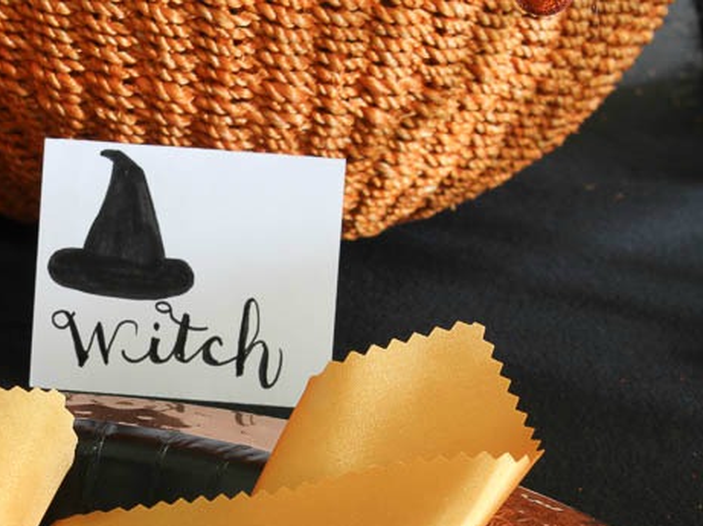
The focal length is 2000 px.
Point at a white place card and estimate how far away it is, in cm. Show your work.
Position in the image: (183, 273)
Endpoints: (37, 273), (336, 270)
Apparent size = sqrt((336 - 37)^2 + (273 - 270)^2) = 299 px
True size ≈ 8.9 cm
Depth = focal length * true size / apparent size = 2000 * 8.9 / 299 = 59.5 cm
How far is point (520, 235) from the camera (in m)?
0.741
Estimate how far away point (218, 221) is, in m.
0.597
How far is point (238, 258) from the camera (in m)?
0.597
